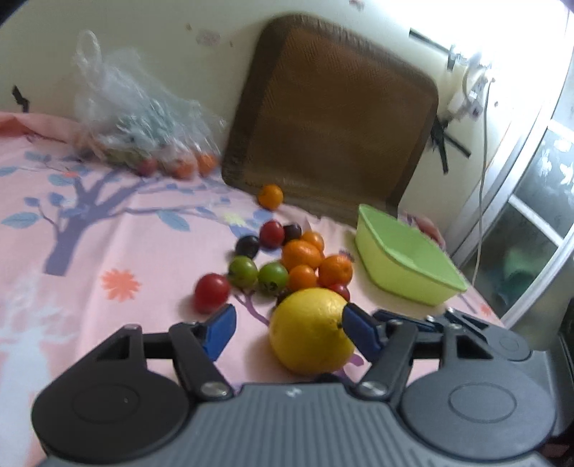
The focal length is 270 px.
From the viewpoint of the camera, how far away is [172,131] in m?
0.325

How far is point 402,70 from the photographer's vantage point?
38.0 centimetres

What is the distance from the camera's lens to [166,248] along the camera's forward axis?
0.224 meters

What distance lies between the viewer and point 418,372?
0.723ft

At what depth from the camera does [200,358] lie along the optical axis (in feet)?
0.233

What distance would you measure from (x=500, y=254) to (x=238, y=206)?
685mm

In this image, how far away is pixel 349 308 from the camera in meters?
0.128

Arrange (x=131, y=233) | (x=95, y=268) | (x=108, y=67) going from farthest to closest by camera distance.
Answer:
(x=108, y=67)
(x=131, y=233)
(x=95, y=268)

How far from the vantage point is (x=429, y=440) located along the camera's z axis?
0.127 feet

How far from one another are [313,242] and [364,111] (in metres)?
0.280

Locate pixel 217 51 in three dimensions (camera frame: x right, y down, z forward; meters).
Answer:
(-0.117, -0.301, 0.320)

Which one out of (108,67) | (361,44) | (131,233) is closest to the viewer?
(131,233)

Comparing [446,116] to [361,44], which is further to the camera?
[446,116]

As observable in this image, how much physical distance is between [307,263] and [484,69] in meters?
0.554

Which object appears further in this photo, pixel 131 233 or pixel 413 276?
pixel 413 276

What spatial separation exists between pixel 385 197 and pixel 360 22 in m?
0.364

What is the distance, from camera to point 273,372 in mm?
171

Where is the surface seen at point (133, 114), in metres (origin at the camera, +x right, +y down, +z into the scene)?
(-0.203, -0.168, 0.264)

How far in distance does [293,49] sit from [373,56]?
0.142 m

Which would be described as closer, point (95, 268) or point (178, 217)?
point (95, 268)

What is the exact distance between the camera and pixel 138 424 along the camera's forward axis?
0.042m

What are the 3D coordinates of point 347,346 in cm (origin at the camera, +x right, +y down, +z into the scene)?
(3.5, 6.4, 16.0)

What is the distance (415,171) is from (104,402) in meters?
0.628
